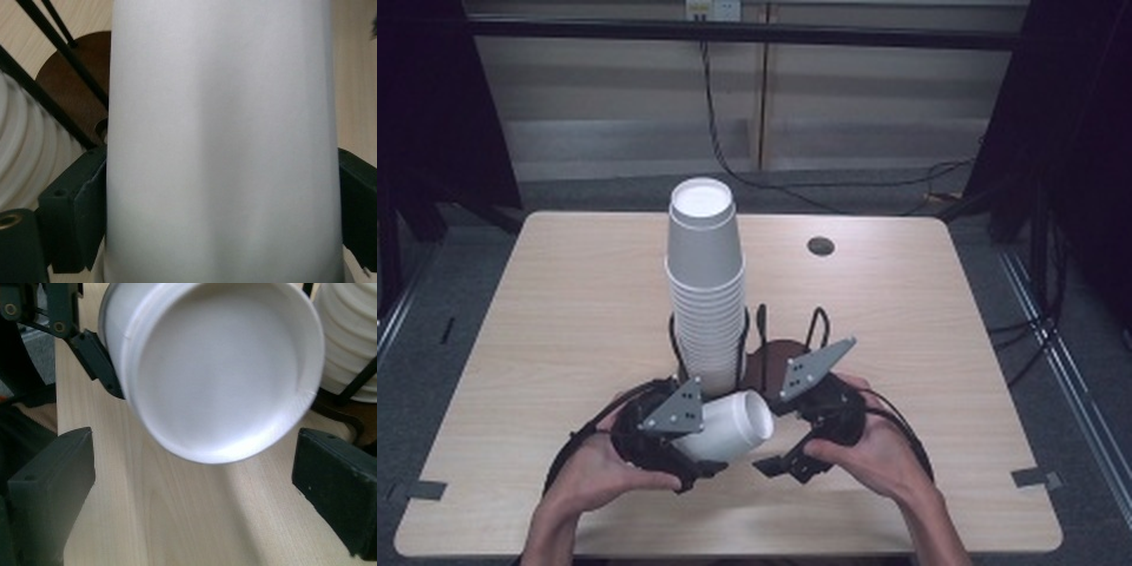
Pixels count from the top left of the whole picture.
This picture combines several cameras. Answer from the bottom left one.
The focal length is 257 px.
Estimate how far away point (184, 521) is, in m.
0.17
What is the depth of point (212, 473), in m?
0.18
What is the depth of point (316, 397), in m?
0.18
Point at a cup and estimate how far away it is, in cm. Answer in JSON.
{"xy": [216, 371], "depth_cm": 8.3}
